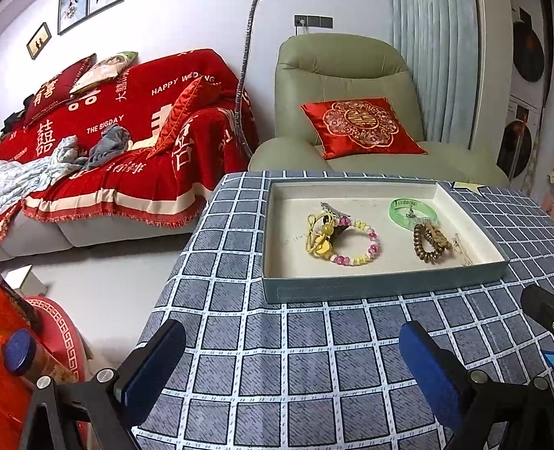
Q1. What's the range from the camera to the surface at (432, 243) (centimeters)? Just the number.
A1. 27

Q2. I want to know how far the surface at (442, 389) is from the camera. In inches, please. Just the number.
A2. 2

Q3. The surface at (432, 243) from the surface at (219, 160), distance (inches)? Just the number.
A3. 30

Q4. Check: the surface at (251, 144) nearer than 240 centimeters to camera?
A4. yes

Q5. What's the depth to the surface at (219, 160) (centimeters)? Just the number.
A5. 88

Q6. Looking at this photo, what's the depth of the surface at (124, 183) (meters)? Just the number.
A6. 0.90

